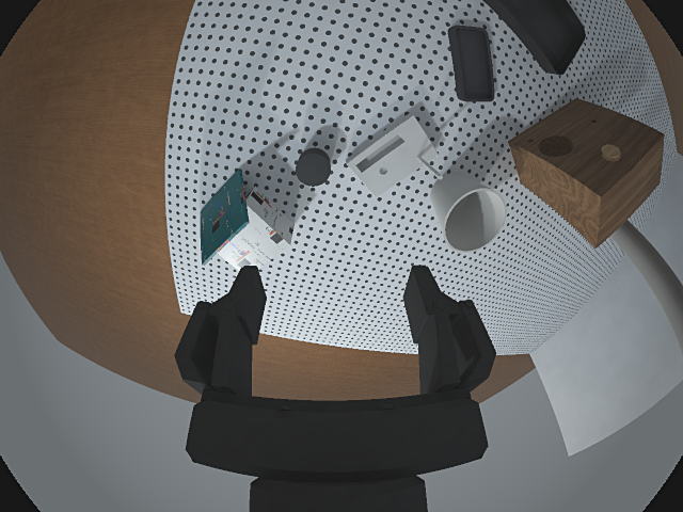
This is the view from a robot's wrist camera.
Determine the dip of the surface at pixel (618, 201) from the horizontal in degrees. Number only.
0
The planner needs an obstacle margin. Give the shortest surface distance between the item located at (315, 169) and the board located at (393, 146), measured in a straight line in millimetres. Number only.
18
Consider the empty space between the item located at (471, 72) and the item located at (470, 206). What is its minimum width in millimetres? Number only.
95
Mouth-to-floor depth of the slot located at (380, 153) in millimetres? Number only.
13
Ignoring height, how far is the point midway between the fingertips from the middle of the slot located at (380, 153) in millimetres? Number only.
61
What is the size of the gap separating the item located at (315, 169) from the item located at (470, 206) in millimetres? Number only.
132
